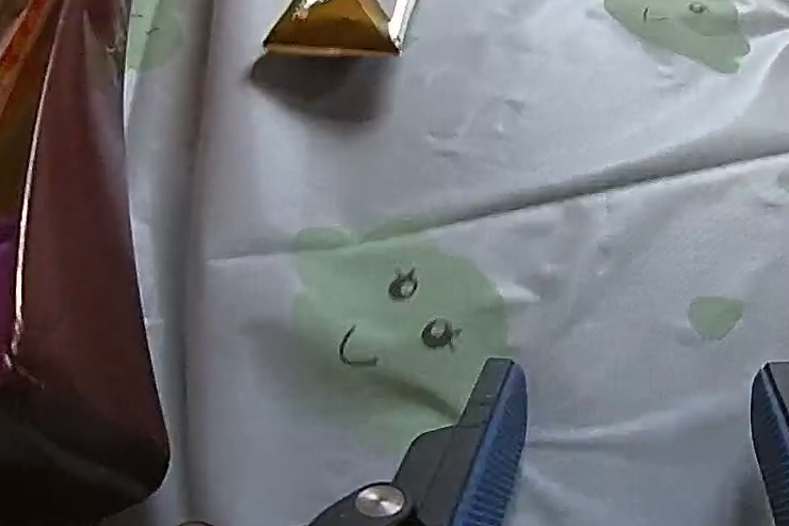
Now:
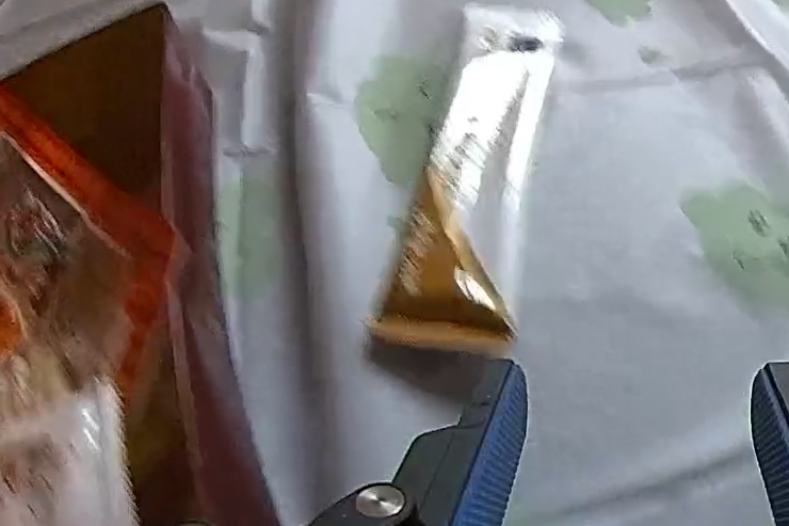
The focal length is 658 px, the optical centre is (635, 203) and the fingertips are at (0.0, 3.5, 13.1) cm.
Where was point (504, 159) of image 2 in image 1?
out of view
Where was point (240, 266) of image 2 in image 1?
[147, 42]
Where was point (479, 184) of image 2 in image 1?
out of view
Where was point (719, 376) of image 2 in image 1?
[624, 108]
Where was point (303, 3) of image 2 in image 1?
out of view
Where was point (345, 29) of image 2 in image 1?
out of view
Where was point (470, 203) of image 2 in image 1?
out of view
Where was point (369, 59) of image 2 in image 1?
out of view
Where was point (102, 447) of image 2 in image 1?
out of view
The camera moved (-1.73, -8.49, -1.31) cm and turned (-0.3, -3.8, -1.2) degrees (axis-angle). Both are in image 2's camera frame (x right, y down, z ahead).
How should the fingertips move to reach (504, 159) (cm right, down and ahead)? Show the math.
Same point in image 1: out of view, so can't triangulate
Estimated depth ≈ 23.6 cm
Right of the camera = (x − centre x) × depth / focal length = (504 − 635) × 23.6 / 658 = -4.7 cm
Down from the camera = (y − centre y) × depth / focal length = (159 − 203) × 23.6 / 658 = -1.6 cm
From the fingertips = (right, down, depth) − fingertips = (-4.7, -1.6, 23.6) − (0.0, 3.5, 13.1) = (-4.7, -5.1, 10.5) cm
Is that point where the fingertips would close? no
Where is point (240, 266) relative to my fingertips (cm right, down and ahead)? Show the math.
Same point in image 1: (147, 42)
Lens distortion: too large to triangulate
Estimated depth ≈ 20.8 cm
Right of the camera ≈ -14.4 cm
Down from the camera ≈ 2.3 cm
From the fingertips = (right, down, depth) − fingertips = (-14.4, 2.3, 20.8) − (0.0, 3.5, 13.1) = (-14.4, -1.2, 7.7) cm
Is that point where the fingertips would close? no
